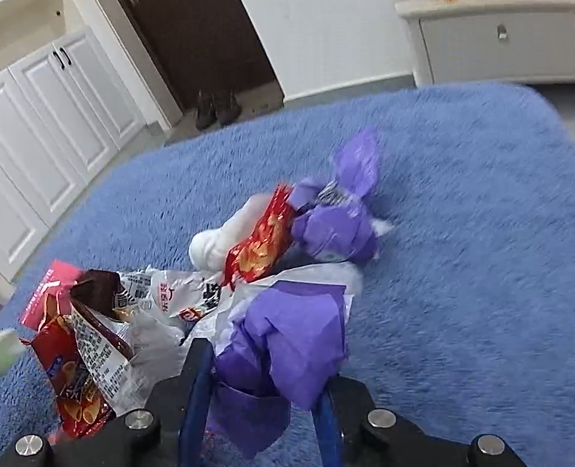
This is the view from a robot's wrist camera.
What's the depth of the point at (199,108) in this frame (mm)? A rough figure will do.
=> 2018
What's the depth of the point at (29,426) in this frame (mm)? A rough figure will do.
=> 198
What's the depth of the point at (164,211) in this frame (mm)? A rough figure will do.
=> 356
